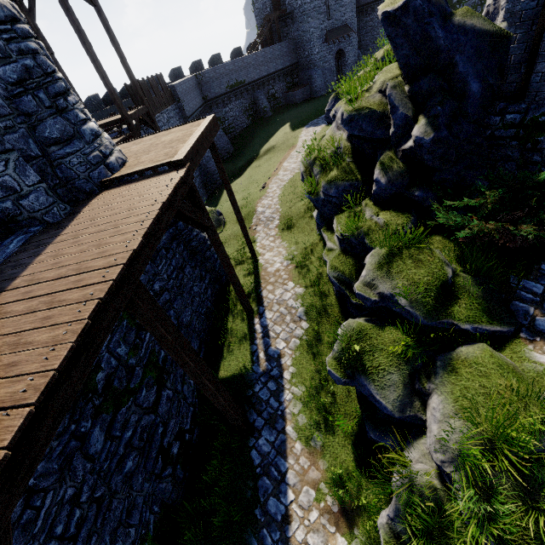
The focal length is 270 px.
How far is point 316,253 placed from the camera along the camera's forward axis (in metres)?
11.5

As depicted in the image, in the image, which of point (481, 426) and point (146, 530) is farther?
point (146, 530)

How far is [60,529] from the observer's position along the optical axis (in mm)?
4234

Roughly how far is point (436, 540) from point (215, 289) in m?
9.32

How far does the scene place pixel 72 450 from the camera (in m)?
4.80

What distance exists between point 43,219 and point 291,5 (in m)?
43.2

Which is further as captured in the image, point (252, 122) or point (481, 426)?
point (252, 122)

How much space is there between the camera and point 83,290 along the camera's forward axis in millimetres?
3514

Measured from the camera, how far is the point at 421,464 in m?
4.92

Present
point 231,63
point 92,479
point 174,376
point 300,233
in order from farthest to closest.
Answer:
1. point 231,63
2. point 300,233
3. point 174,376
4. point 92,479

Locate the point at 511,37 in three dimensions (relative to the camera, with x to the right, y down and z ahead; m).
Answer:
(5.69, -5.59, 6.49)

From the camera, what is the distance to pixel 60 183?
647 centimetres

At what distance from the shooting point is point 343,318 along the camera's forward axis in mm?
8781

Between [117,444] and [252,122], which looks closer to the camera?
[117,444]

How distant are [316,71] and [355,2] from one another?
38.3 ft

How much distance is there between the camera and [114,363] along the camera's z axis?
6.06 metres

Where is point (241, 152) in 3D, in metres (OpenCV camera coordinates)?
(-3.65, -14.05, 32.00)

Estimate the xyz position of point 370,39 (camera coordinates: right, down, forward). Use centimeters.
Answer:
(1531, -3624, 4241)

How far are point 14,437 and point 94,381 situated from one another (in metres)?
3.85

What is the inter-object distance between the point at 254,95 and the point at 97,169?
34514 mm

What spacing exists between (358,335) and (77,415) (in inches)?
233

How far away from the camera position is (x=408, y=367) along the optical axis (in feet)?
18.3

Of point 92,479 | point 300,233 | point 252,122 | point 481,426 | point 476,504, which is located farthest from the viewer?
point 252,122
